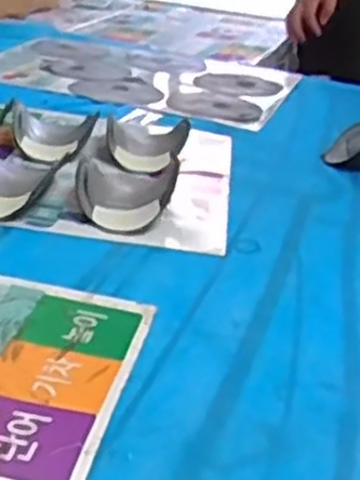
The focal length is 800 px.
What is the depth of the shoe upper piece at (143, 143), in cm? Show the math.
Endpoints: (106, 135), (187, 138)
Actual size ~ 10.1 cm
Apparent size = sqrt((187 - 106)**2 + (138 - 135)**2) = 81 px
Distance from the camera = focal length * actual size / apparent size = 800 * 10.1 / 81 = 99.8 cm
